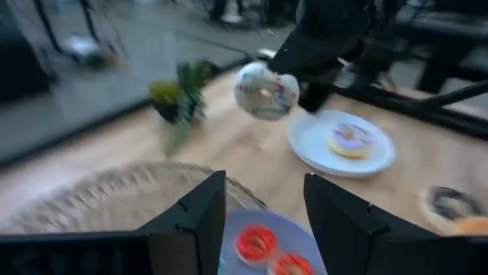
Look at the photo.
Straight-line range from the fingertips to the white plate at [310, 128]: 448 mm.
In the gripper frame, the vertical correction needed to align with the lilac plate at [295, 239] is 163 mm down.
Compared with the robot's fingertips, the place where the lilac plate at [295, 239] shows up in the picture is lower.
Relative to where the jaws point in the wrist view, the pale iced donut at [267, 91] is 28 mm up.
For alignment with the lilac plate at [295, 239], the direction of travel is right.
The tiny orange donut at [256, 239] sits 213 mm from the gripper's fingertips.
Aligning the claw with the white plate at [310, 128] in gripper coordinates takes 128 mm right and 102 mm down.
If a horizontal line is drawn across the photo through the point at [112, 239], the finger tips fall above it.
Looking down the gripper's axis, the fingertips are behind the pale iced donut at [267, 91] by 86 mm.
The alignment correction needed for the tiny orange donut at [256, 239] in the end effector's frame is 2 mm right and 158 mm down.
